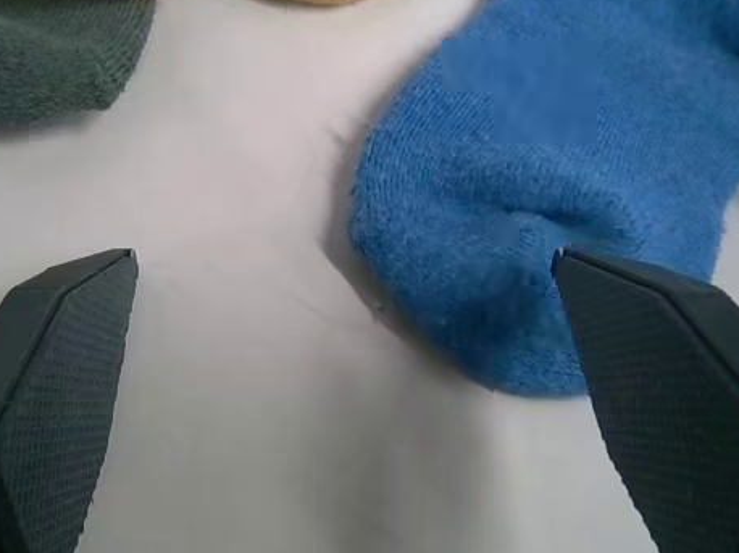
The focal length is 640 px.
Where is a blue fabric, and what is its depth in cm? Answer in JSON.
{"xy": [594, 112], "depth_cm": 15.5}
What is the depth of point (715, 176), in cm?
15.3
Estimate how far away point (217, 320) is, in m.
0.103
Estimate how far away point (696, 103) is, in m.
0.165
